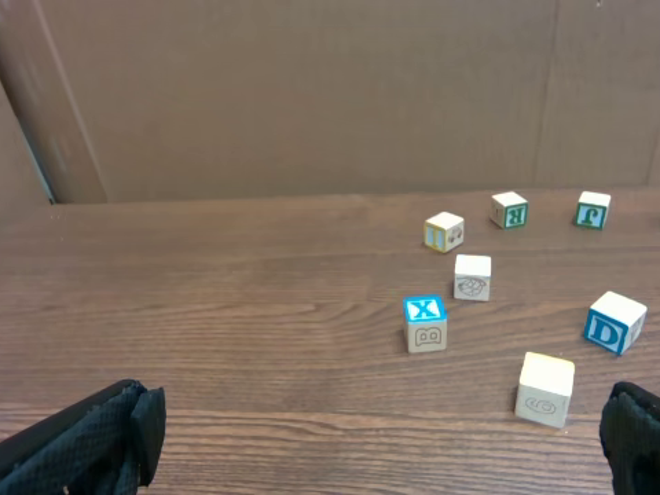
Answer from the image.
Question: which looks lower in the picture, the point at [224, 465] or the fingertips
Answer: the point at [224, 465]

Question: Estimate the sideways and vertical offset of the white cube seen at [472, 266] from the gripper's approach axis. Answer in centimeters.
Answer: right by 9.2 cm, down by 11.2 cm

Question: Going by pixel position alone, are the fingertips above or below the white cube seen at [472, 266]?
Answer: below

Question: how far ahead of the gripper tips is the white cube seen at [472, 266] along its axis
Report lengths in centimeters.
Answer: 27.0 cm

